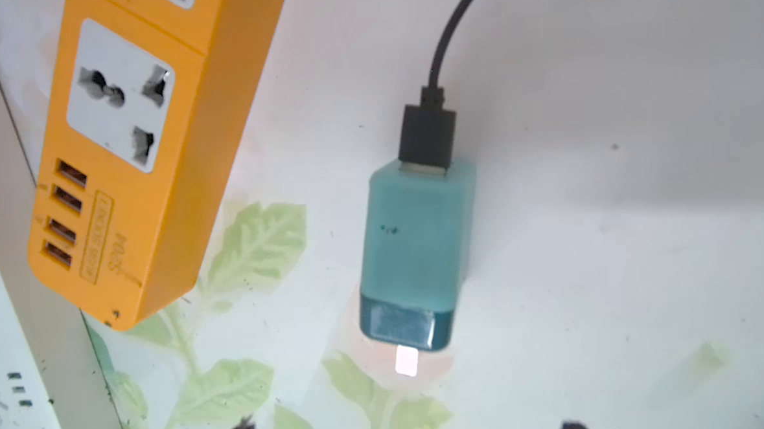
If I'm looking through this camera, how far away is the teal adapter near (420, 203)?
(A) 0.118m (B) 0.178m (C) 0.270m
A
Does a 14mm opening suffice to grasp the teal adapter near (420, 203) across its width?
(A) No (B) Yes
A
